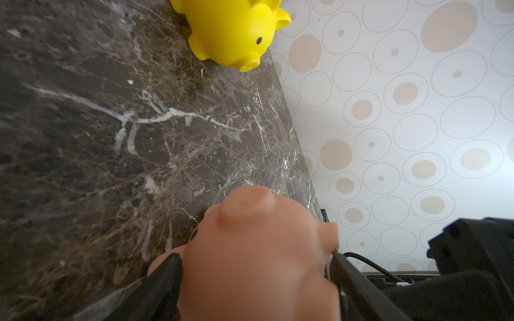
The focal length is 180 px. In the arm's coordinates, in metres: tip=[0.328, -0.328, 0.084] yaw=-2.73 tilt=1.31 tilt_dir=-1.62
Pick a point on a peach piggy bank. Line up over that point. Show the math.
Peach piggy bank: at (257, 249)
Going straight down, the gripper lands at: (254, 262)
Gap right in the picture ≈ -0.012 m
Gap up in the picture ≈ 0.004 m
Picture right, in the arm's axes = (cos(yaw), sin(yaw)) = (cos(-2.73), sin(-2.73)) = (-0.916, -0.400)
Picture up, in the arm's axes = (-sin(yaw), cos(yaw)) = (0.400, -0.916)
Move = gap right × picture right + gap up × picture up = -0.012 × (-0.916, -0.400) + 0.004 × (0.400, -0.916) = (0.013, 0.001) m
Goal = tip + move = (0.328, -0.328) + (0.013, 0.001) = (0.341, -0.327) m
Length of the move = √(0.013² + 0.001²) = 0.013 m
Lined up before the move (within 0.02 m)? 0.013 < 0.02, so yes
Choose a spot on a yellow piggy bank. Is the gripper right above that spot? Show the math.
Yellow piggy bank: at (234, 27)
Going straight down, the gripper lands at: (254, 262)
Gap right in the picture ≈ -0.028 m
Gap up in the picture ≈ 0.202 m
Picture right, in the arm's axes = (cos(yaw), sin(yaw)) = (cos(-2.73), sin(-2.73)) = (-0.916, -0.400)
Picture up, in the arm's axes = (-sin(yaw), cos(yaw)) = (0.400, -0.916)
Move = gap right × picture right + gap up × picture up = -0.028 × (-0.916, -0.400) + 0.202 × (0.400, -0.916) = (0.106, -0.174) m
Goal = tip + move = (0.328, -0.328) + (0.106, -0.174) = (0.434, -0.502) m
Length of the move = √(0.106² + (-0.174)²) = 0.204 m
Lined up (within 0.02 m)? 0.204 ≥ 0.02, so no
